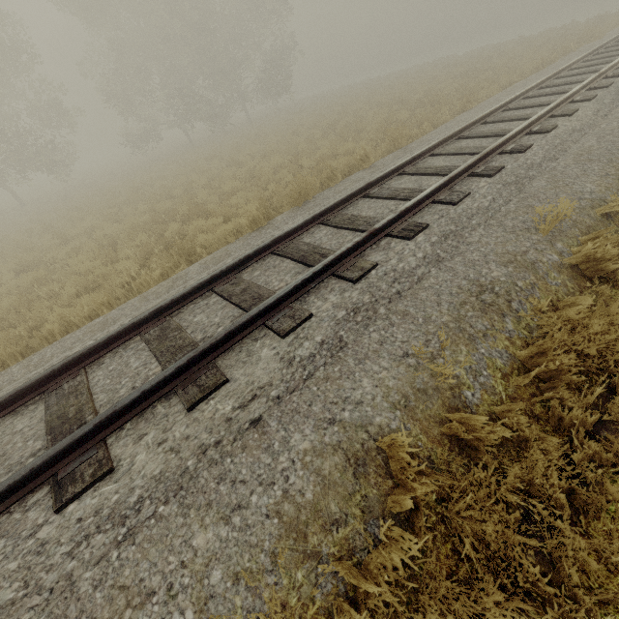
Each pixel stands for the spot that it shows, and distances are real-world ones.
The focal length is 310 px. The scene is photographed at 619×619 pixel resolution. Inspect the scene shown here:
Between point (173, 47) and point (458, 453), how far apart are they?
3313cm

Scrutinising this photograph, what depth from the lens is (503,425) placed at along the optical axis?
8.96 ft

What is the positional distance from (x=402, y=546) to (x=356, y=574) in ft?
1.16

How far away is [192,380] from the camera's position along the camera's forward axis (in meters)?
3.32

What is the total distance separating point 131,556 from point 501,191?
6.55 m

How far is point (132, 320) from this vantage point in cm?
437

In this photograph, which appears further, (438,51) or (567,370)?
(438,51)

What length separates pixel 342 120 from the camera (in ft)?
57.6

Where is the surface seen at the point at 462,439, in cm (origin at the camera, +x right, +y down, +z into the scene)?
(131, 111, 264)

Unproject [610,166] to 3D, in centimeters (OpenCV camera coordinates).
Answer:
(501, -237, 514)

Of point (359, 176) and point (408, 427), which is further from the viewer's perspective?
point (359, 176)

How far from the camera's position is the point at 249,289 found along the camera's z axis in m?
4.56

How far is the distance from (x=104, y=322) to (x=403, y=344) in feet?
16.6

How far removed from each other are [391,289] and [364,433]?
1899 millimetres

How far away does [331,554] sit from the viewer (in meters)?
2.15

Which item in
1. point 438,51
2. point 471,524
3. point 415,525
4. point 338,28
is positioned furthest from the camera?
point 338,28

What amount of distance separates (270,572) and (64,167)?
1333 inches

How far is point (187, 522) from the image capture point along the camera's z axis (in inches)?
94.1

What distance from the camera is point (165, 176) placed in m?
17.7

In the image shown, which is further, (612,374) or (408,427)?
(612,374)

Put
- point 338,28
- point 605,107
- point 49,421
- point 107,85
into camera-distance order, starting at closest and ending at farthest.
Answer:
point 49,421 < point 605,107 < point 107,85 < point 338,28

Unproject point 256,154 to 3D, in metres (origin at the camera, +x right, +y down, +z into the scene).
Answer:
(-2.72, -8.00, 15.95)

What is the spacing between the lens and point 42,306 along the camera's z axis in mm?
7133
